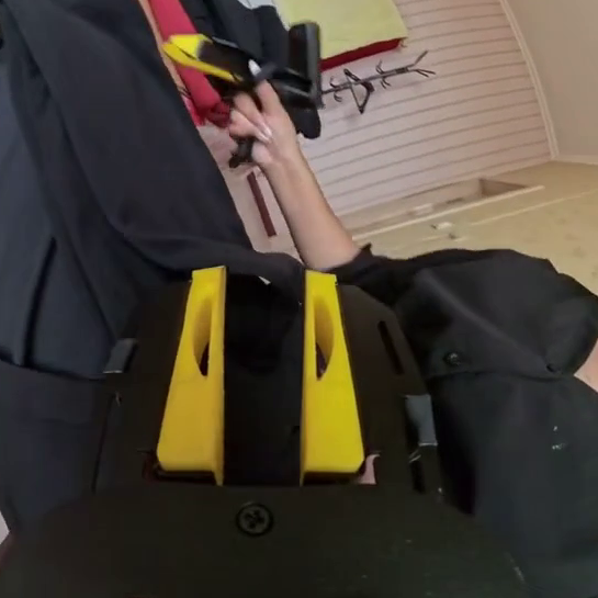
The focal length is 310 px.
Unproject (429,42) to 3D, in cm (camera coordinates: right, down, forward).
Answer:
(135.9, -248.2, 226.1)

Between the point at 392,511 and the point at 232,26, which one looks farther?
the point at 232,26

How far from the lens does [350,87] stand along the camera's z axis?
2506 millimetres

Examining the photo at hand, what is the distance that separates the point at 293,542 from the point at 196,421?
1.44 inches

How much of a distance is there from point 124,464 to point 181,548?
0.026 m

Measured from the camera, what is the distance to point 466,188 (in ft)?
9.310

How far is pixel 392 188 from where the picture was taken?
3005 millimetres

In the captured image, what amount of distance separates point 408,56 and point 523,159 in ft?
5.340

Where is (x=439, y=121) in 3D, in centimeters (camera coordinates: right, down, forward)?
(144.6, -174.4, 262.7)

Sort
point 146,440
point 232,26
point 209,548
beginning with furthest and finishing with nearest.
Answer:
point 232,26, point 146,440, point 209,548

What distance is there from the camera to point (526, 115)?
243.7 cm

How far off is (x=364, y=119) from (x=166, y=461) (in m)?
3.290

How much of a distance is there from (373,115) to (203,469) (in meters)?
3.302

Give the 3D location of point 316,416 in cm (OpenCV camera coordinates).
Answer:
(0.5, 2.9, 7.4)

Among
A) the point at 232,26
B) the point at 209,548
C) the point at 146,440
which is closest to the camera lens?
the point at 209,548

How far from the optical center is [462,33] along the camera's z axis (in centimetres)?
216.1

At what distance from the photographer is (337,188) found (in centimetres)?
308.7

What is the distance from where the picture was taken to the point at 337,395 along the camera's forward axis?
79 millimetres

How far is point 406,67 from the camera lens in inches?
93.59

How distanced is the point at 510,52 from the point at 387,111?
1.620m

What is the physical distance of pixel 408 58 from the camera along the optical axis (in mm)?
2374

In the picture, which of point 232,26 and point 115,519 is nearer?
point 115,519
